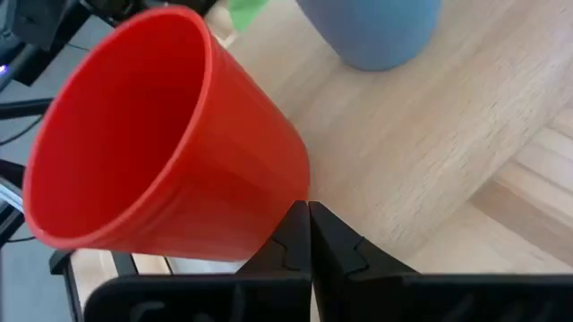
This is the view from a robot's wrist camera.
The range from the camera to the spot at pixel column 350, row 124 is 15.9 centimetres.
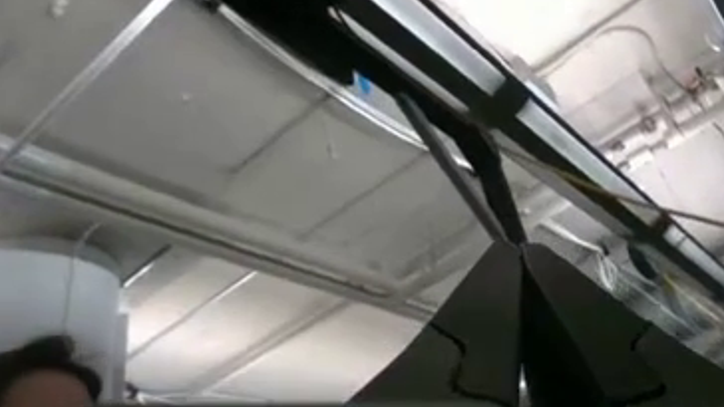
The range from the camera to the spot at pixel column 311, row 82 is 274.0 centimetres.
